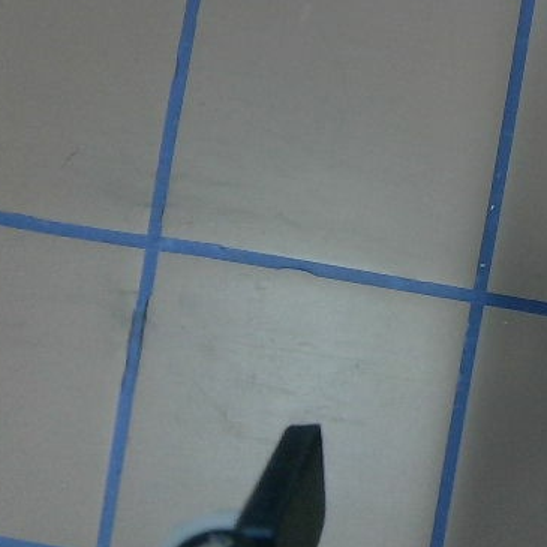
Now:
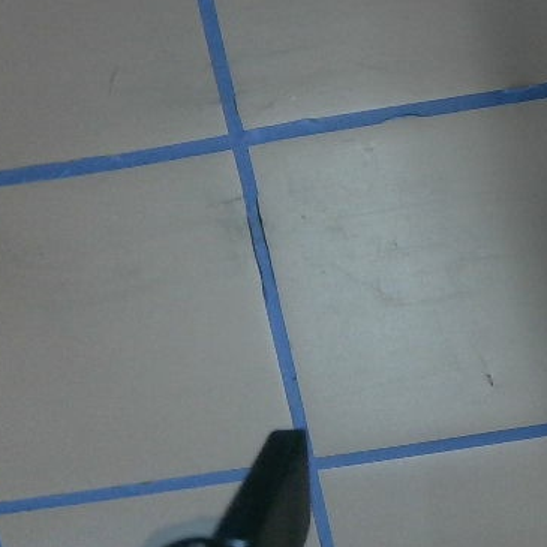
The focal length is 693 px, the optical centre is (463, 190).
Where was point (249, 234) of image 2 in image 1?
[130, 327]
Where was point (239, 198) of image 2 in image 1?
[134, 292]
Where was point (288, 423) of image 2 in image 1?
[97, 514]
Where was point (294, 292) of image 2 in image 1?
[148, 392]
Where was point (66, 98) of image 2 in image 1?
[24, 160]
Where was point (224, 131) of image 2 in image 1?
[144, 231]
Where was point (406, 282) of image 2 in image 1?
[251, 416]
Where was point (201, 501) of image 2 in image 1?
out of view
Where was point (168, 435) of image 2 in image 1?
out of view
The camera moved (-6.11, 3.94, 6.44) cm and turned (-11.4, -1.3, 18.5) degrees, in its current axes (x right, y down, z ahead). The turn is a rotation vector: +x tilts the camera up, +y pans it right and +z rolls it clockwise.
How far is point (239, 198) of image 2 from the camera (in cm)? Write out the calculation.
In image 1: (134, 292)
Lens distortion: small
Without the rotation = (134, 292) rotated by (11.4, 1.3, -18.5) degrees = (186, 249)
Shift in x = 186 - 239 = -53 px
Pixels from centre = 186 - 463 = -277 px
Depth = (focal length * move right - pixels from centre * move ahead) / shift = (693 * (-6.11) - (-277) * 6.44) / (-53) = (-4234.23 - (-1783.88)) / (-53) = -2450.35 / (-53) = 46.2 cm
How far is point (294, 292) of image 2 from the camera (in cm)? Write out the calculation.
In image 1: (148, 392)
Lens distortion: small
Without the rotation = (148, 392) rotated by (11.4, 1.3, -18.5) degrees = (235, 331)
Shift in x = 235 - 294 = -59 px
Pixels from centre = 235 - 463 = -228 px
Depth = (focal length * move right - pixels from centre * move ahead) / shift = (693 * (-6.11) - (-228) * 6.44) / (-59) = (-4234.23 - (-1468.32)) / (-59) = -2765.91 / (-59) = 46.9 cm
